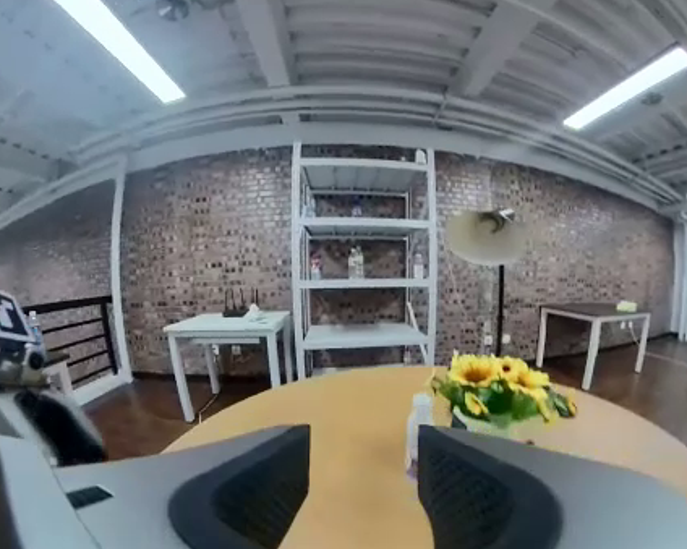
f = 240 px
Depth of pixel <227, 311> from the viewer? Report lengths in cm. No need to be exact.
192cm
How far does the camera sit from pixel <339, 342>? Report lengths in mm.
1703mm
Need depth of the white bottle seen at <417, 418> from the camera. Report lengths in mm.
283mm
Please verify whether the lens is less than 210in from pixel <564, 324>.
Yes
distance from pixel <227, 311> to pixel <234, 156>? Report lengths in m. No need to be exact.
1.62m
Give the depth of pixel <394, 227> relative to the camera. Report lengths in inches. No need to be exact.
70in
